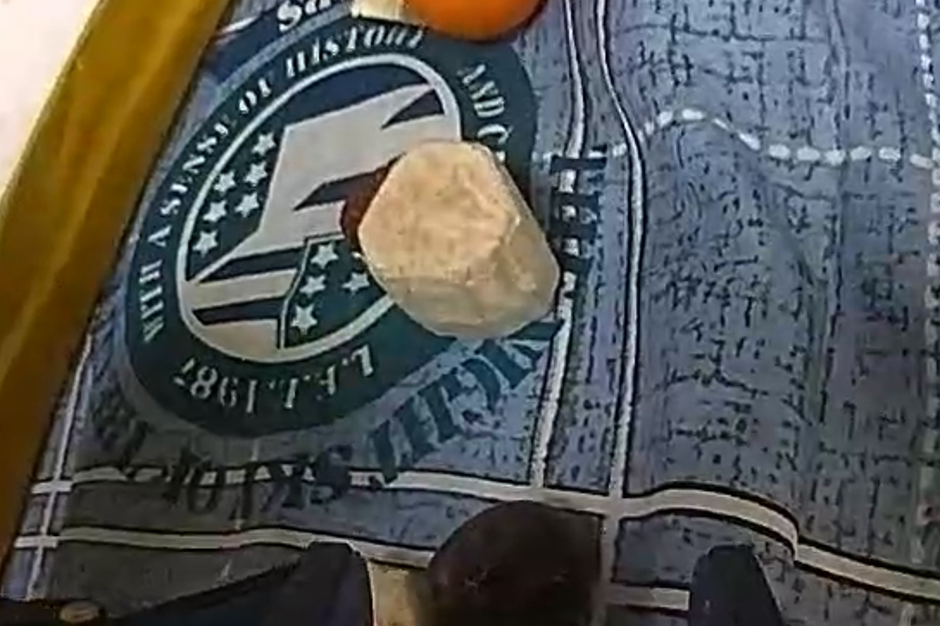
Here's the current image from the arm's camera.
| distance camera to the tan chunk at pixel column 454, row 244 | 18.1 centimeters |
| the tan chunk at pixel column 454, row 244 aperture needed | 2.9 centimeters |
